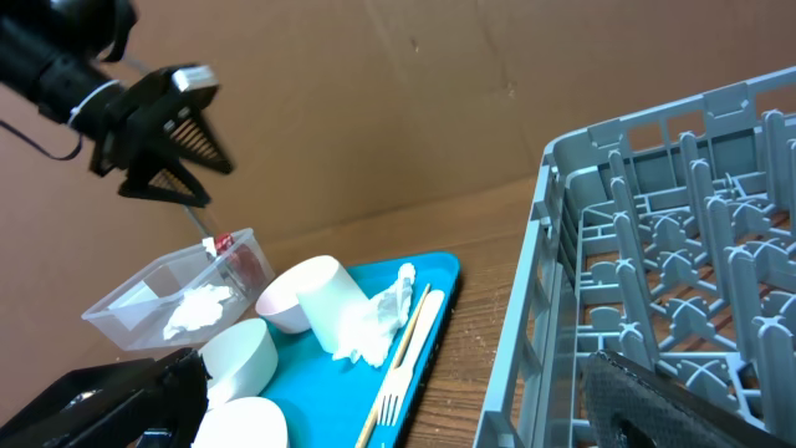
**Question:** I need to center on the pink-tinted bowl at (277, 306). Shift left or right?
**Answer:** left

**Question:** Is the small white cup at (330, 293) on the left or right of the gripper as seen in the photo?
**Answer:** left

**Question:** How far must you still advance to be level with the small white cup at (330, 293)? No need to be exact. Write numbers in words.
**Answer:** twenty-eight centimetres

